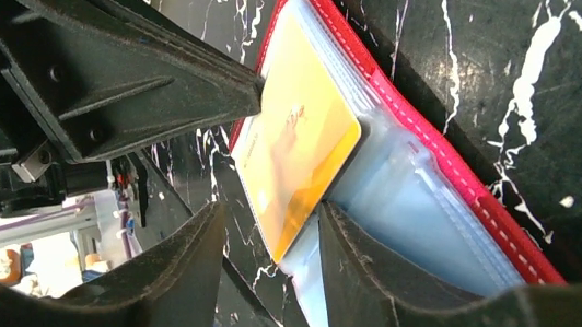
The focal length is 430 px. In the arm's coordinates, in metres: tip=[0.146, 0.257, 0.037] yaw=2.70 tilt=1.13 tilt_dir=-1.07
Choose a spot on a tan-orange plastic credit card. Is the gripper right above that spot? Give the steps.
Tan-orange plastic credit card: at (292, 148)
Where the gripper would land: (294, 206)
Error right in the picture ≈ -0.004 m
Error up in the picture ≈ 0.021 m
Picture right, in the arm's axes = (cos(yaw), sin(yaw)) = (cos(2.70), sin(2.70)) = (-0.904, 0.427)
Picture up, in the arm's axes = (-sin(yaw), cos(yaw)) = (-0.427, -0.904)
Move = error right · picture right + error up · picture up = -0.004 · (-0.904, 0.427) + 0.021 · (-0.427, -0.904) = (-0.005, -0.021) m
Target = tip + move = (0.146, 0.257) + (-0.005, -0.021) = (0.141, 0.236) m
Distance to move = √((-0.005)² + (-0.021)²) = 0.022 m
Lined up (within 0.02 m)? 0.022 ≥ 0.02, so no
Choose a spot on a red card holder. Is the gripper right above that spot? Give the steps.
Red card holder: at (531, 263)
Where the gripper would land: (294, 206)
Error right in the picture ≈ 0.077 m
Error up in the picture ≈ 0.014 m (measured in the arm's xy plane; from this camera angle, the point appears below the landing spot)
Picture right, in the arm's axes = (cos(yaw), sin(yaw)) = (cos(2.70), sin(2.70)) = (-0.904, 0.427)
Picture up, in the arm's axes = (-sin(yaw), cos(yaw)) = (-0.427, -0.904)
Move = error right · picture right + error up · picture up = 0.077 · (-0.904, 0.427) + 0.014 · (-0.427, -0.904) = (-0.076, 0.020) m
Target = tip + move = (0.146, 0.257) + (-0.076, 0.020) = (0.070, 0.277) m
Distance to move = √((-0.076)² + 0.020²) = 0.079 m
Lined up (within 0.02 m)? 0.079 ≥ 0.02, so no
